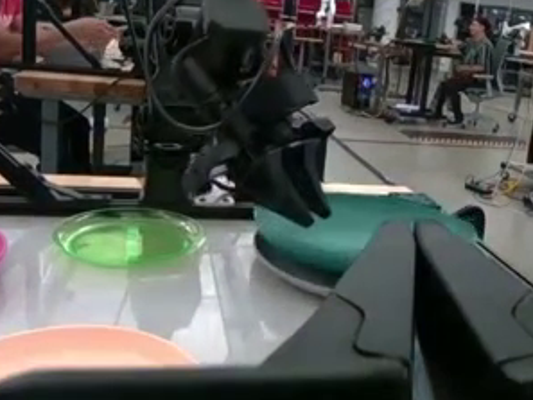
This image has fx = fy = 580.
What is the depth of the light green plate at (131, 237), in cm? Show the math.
Physical size ~ 15.5 cm
Edge pixels: (56, 237), (203, 237)
Size in pixels = 203 - 56 = 147 px
Distance = focal length * physical size / size in pixels = 580 * 15.5 / 147 = 61.2 cm
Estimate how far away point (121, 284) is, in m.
0.557
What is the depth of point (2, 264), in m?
0.567
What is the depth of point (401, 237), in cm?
9.5
